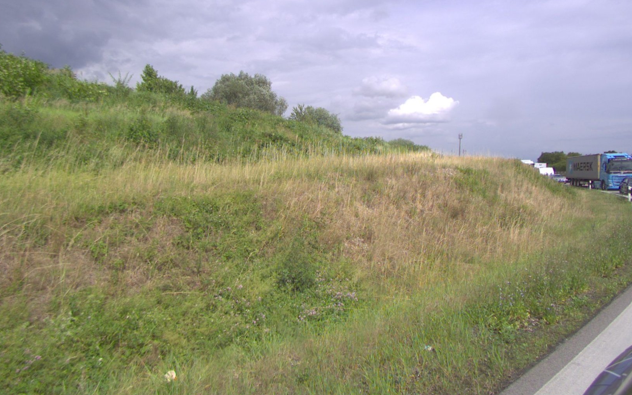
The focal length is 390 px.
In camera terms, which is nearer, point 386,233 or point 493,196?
point 386,233

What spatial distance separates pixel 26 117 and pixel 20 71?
16.8 feet

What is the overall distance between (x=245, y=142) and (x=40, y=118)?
7215 millimetres

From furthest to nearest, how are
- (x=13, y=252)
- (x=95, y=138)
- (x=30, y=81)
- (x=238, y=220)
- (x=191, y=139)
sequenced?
(x=30, y=81) → (x=191, y=139) → (x=95, y=138) → (x=238, y=220) → (x=13, y=252)

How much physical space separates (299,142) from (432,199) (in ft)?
26.9

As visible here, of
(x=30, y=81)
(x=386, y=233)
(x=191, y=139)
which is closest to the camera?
(x=386, y=233)

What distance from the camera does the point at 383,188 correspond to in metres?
10.3

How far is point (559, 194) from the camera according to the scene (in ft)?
74.4

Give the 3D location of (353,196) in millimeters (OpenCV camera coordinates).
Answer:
(916, -25, 9508)

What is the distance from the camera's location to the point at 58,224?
4719 mm

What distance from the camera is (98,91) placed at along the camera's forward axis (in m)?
17.2

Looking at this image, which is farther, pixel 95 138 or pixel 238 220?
pixel 95 138

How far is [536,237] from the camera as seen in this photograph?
39.7ft

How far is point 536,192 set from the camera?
19119 mm

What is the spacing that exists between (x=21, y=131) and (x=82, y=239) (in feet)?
23.3

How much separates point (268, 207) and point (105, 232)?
9.87 feet

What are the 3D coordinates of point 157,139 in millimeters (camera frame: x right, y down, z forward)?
(-5399, -1909, 12983)

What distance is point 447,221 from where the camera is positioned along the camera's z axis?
10.4 metres

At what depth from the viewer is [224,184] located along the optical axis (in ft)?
26.4

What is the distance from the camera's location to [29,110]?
10.8 meters

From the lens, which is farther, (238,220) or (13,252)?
(238,220)

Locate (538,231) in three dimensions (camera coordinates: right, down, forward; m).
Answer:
(6.18, 0.91, 10.99)

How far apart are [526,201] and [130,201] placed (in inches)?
592
